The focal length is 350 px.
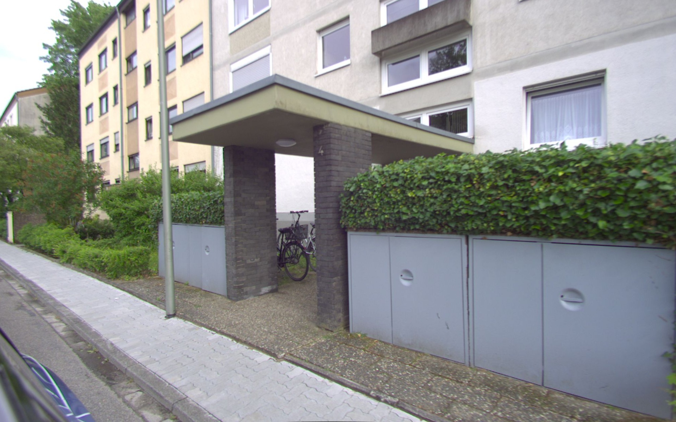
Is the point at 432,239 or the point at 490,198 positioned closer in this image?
the point at 490,198

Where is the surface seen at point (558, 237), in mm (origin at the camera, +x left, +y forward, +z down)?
(-1616, 2519, 197)

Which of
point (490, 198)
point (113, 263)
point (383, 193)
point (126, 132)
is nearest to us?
point (490, 198)

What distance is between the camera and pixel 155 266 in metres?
8.07

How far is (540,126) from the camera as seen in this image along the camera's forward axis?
6508 millimetres

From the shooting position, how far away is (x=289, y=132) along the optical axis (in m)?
4.29

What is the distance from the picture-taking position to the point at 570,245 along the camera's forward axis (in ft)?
8.02

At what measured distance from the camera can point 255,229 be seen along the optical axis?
5.33 m

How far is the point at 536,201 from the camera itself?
2.51 m

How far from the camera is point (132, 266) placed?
7144mm

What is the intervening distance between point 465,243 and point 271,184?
3420 millimetres

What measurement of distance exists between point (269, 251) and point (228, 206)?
3.07 feet

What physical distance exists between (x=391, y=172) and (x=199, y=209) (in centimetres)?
370

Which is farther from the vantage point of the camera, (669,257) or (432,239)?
(432,239)

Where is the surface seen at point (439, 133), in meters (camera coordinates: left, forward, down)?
(-1.74, 5.74, -1.21)

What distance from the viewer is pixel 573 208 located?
7.98ft

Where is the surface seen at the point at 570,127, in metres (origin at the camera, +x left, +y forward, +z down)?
(-4.20, 6.19, -1.41)

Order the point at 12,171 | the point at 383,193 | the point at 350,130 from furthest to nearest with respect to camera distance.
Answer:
the point at 12,171 > the point at 350,130 > the point at 383,193

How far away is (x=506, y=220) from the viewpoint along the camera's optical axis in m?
2.72

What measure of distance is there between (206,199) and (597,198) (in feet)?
17.5

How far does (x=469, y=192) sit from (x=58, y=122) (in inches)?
1492

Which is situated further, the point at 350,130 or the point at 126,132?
the point at 126,132

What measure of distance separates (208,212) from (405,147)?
10.9 ft
